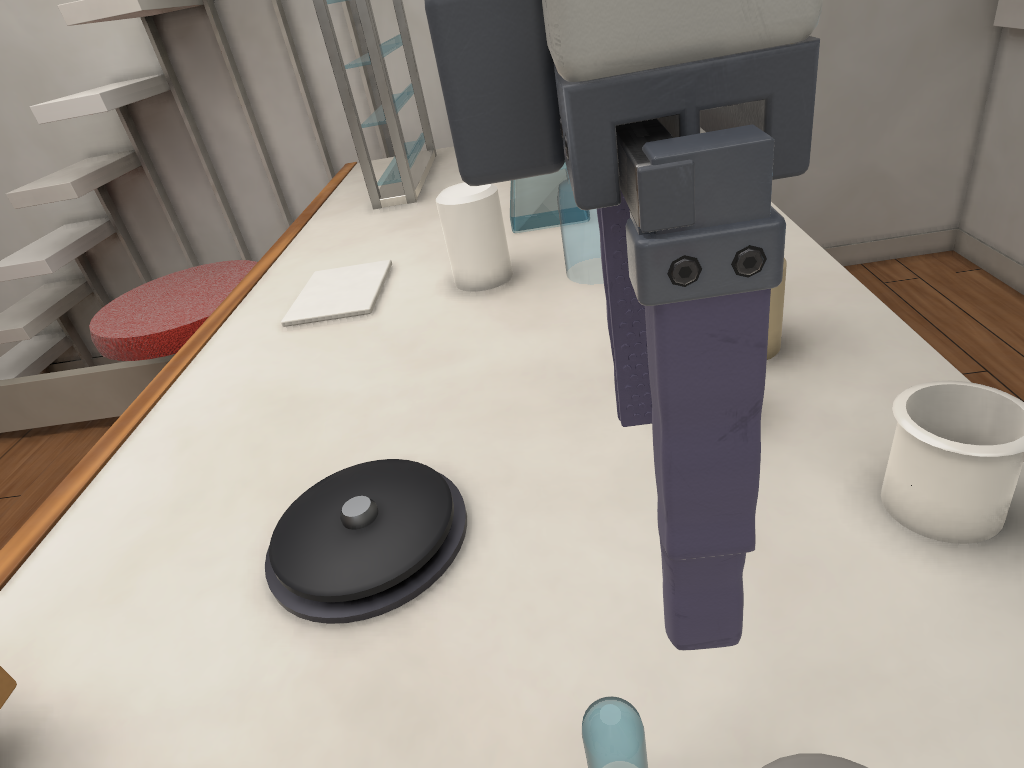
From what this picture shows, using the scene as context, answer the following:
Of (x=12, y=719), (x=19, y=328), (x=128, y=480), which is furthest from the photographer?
(x=19, y=328)

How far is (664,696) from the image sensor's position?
17.64 inches

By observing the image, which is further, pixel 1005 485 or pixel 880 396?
pixel 880 396

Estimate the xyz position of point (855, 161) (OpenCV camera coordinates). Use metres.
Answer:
(1.271, -0.824, 2.348)

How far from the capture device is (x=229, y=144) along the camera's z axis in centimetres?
232.9

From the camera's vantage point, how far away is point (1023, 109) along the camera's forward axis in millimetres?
2068

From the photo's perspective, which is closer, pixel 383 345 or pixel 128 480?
pixel 128 480

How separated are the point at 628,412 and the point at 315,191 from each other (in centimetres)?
244.6

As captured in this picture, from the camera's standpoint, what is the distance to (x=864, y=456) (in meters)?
0.61

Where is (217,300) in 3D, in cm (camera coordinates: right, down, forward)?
(-88.7, -25.1, 191.0)

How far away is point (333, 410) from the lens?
840mm

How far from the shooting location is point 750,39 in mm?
93

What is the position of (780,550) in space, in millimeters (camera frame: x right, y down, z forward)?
(227, 141, 535)

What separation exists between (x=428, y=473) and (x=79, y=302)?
270.9 centimetres

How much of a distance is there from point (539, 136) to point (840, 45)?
100.28 inches

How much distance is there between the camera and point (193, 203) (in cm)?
244.9

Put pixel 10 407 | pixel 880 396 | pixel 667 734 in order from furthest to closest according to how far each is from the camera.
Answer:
pixel 10 407
pixel 880 396
pixel 667 734

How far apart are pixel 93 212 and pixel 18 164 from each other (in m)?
0.28

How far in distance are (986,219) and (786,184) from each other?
71.6cm

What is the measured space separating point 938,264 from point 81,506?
9.203 feet

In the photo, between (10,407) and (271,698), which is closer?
(271,698)

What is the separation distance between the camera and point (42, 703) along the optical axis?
0.53 m

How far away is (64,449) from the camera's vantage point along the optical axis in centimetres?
237.3
